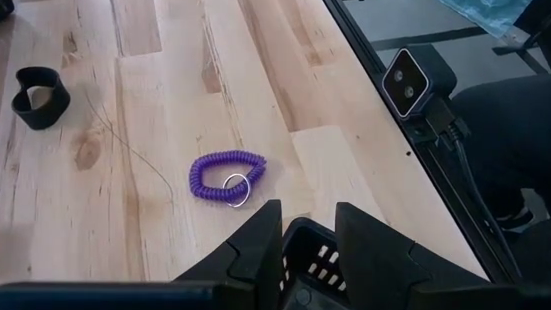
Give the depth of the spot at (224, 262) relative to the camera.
Approximately 6.4cm
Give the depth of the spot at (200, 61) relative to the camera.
Approximately 30.7cm
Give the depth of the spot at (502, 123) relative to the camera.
Approximately 66.2cm
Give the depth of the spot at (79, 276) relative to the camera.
Approximately 19.9cm
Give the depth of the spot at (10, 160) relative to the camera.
Approximately 23.9cm
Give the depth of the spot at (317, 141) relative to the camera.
Approximately 26.7cm
